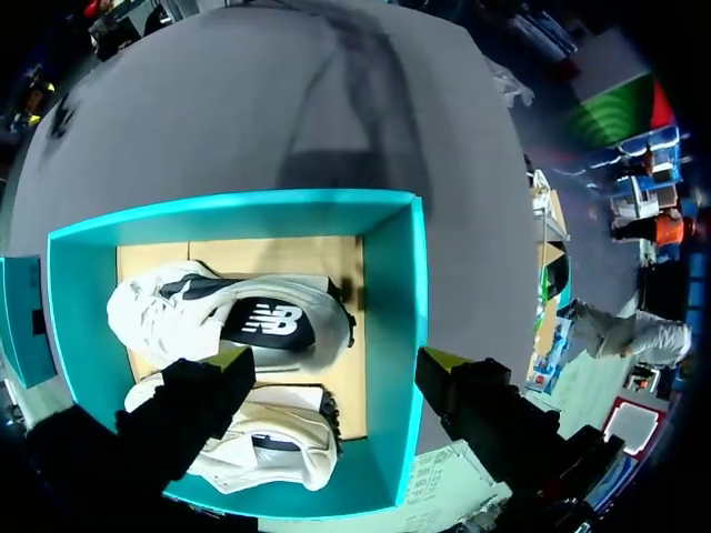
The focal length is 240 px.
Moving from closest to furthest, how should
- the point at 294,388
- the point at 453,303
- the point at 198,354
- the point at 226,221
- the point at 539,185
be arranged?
1. the point at 198,354
2. the point at 226,221
3. the point at 294,388
4. the point at 453,303
5. the point at 539,185

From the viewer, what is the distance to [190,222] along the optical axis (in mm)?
148

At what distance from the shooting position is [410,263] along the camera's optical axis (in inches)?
5.69

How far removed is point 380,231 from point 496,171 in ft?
0.903

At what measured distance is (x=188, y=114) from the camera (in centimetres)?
23.9

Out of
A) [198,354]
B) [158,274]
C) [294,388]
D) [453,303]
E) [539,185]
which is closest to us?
[198,354]

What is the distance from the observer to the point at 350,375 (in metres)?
0.265

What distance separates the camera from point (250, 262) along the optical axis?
0.820ft

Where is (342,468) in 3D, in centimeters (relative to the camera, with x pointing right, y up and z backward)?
(-0.4, -24.6, -20.7)

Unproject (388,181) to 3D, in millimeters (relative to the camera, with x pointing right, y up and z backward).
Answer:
(53, 107, -281)

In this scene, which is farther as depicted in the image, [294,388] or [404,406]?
[294,388]

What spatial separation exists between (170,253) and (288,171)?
0.181 metres

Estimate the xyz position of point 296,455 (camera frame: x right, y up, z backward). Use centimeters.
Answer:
(-5.7, -21.8, -20.0)

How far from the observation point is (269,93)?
0.258 m

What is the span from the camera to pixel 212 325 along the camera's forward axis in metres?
0.143

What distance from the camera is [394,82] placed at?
0.937ft

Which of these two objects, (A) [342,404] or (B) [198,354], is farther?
(A) [342,404]

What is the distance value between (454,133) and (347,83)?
18.3 centimetres

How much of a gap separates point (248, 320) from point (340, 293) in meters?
0.105

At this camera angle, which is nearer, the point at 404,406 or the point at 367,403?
the point at 404,406

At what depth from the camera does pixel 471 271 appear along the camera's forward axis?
29.8 centimetres

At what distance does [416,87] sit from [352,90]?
11.2 cm

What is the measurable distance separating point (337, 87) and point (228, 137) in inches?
6.75
